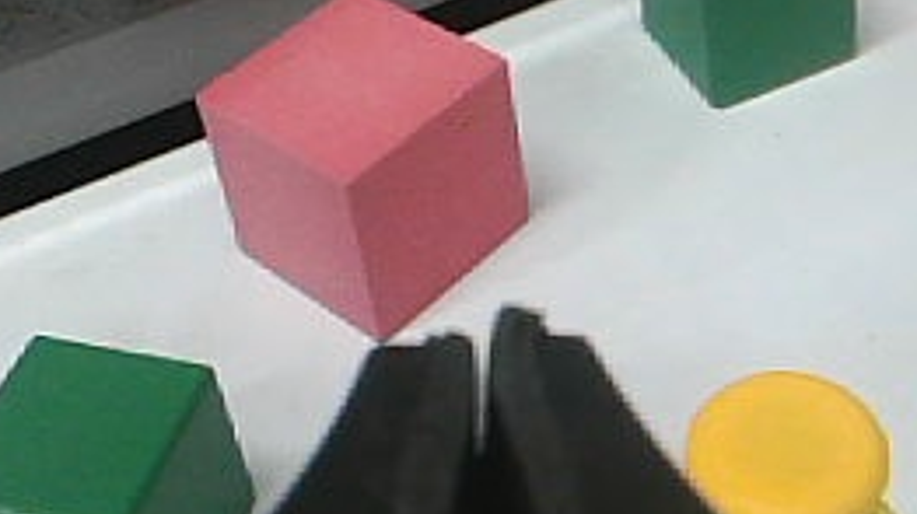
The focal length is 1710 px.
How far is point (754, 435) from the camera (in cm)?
32.9
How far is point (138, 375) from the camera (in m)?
0.399
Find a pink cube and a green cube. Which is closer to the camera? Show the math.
Pink cube: at (369, 131), depth ≈ 44.0 cm
Green cube: at (96, 498), depth ≈ 37.3 cm
Compare the depths: 37.3 < 44.0
Answer: green cube
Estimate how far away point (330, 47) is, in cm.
47.1
